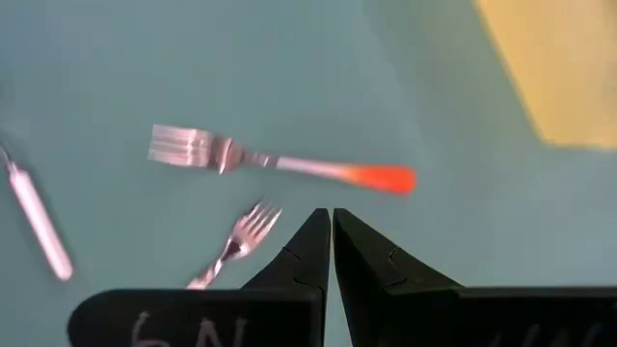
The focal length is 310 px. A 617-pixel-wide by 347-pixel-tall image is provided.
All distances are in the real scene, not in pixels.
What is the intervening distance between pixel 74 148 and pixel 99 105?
0.129 ft

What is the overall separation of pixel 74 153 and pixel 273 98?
0.162 m

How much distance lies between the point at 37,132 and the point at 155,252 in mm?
133

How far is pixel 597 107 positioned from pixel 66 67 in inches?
17.20

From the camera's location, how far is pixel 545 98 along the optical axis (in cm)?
26.0

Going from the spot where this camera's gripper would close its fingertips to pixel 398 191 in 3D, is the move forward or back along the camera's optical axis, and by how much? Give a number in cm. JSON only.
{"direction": "forward", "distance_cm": 14.4}

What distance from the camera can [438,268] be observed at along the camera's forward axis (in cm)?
25.3

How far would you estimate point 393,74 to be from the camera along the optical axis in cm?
25.7

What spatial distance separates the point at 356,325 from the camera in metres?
0.081

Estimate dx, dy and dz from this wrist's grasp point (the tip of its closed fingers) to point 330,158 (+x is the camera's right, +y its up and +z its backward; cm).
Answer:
(0.8, 2.9, -14.3)

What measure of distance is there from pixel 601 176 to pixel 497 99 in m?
0.109

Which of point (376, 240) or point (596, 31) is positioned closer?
point (376, 240)

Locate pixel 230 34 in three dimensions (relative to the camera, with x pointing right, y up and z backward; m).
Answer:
(-0.061, 0.111, -0.253)

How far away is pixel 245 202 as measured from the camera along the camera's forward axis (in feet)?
0.813

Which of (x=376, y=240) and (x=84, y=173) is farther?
(x=84, y=173)

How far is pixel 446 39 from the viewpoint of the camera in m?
0.261

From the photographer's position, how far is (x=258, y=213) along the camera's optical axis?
9.74 inches

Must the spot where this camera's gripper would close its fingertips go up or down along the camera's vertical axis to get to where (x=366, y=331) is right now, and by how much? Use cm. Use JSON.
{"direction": "down", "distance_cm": 1.8}

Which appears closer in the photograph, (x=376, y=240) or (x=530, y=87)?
(x=376, y=240)

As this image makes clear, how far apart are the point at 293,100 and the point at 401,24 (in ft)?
0.363

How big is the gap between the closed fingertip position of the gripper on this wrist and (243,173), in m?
0.153

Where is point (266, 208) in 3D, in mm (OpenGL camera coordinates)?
(-32, -29, -248)

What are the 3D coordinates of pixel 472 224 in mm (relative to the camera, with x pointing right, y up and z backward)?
(136, -43, -256)

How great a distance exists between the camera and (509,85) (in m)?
0.261

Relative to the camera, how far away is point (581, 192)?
26.0 centimetres
